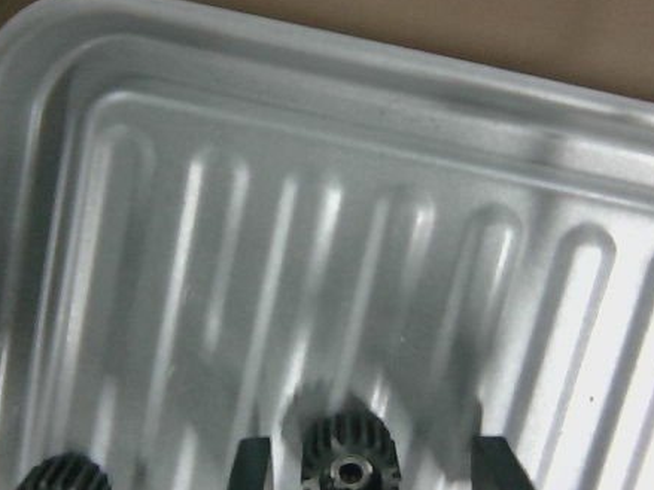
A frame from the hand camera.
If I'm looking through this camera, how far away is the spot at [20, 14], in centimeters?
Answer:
12.9 cm
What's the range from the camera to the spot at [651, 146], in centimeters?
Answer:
14.4 cm
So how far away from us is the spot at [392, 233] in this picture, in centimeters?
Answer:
15.0 cm
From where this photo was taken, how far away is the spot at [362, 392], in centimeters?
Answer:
15.7 cm
